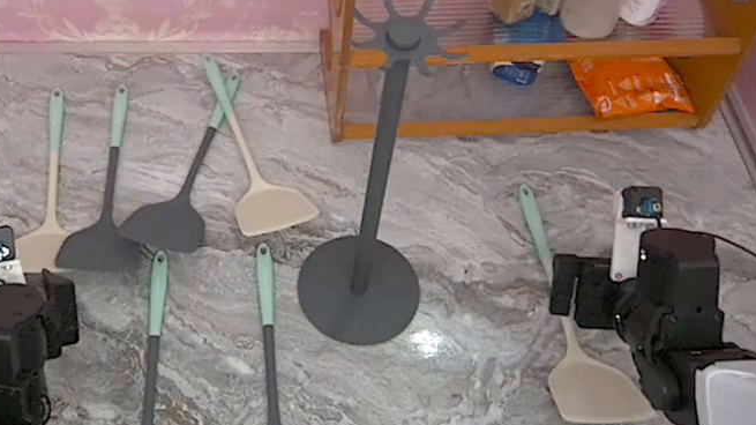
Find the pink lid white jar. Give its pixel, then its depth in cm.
(592, 2), 100.7 cm
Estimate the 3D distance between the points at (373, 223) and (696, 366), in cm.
32.1
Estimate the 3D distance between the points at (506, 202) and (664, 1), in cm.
30.0
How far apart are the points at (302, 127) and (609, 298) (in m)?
0.45
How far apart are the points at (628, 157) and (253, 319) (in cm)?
53.4
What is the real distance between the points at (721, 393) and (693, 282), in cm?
10.3
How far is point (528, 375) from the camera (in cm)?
92.2
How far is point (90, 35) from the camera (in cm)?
125.4
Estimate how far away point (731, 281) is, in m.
0.99
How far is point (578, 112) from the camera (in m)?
1.13
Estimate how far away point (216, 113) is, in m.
1.14
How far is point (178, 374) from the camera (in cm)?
92.3
